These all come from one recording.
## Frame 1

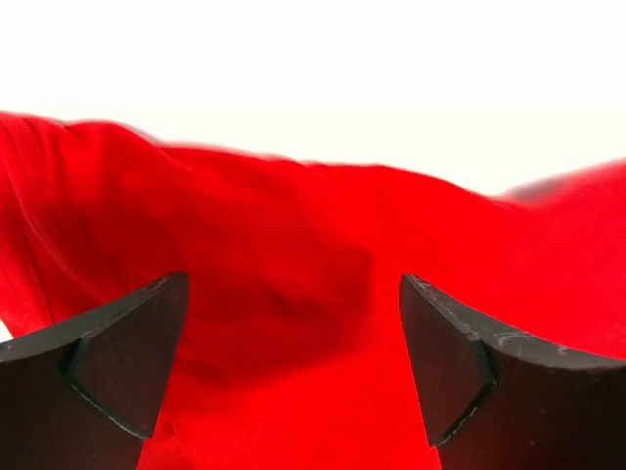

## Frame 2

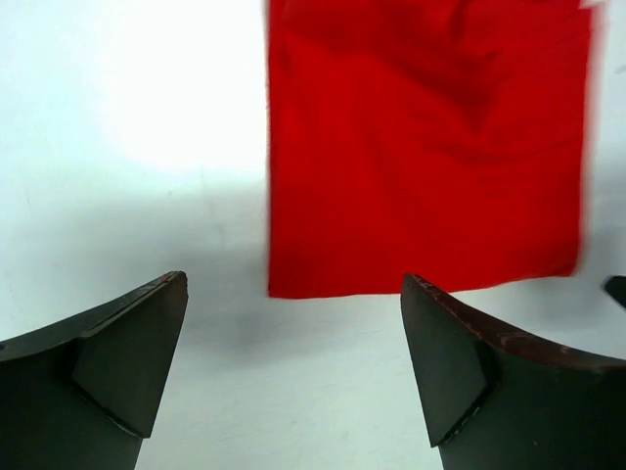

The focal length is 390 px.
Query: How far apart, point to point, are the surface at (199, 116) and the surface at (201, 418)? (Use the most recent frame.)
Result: Roughly 21.5 centimeters in a straight line.
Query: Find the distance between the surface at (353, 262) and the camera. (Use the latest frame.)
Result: Approximately 27.8 centimeters.
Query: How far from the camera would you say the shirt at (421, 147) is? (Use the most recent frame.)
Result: Estimated at 27.2 centimeters.
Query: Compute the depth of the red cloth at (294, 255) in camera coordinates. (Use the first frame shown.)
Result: 16.8 centimeters.
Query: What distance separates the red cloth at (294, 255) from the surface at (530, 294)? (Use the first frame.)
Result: It's about 12.8 centimeters.
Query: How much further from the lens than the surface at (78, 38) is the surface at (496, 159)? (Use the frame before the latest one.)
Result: It's 5.1 centimeters farther away.
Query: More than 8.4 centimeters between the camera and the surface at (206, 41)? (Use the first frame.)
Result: Yes
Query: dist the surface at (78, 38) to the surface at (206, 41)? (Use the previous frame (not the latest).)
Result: About 4.2 centimeters.
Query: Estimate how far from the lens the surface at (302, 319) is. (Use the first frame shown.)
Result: I'd estimate 17.7 centimeters.
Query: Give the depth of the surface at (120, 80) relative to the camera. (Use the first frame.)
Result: Maybe 13.4 centimeters.
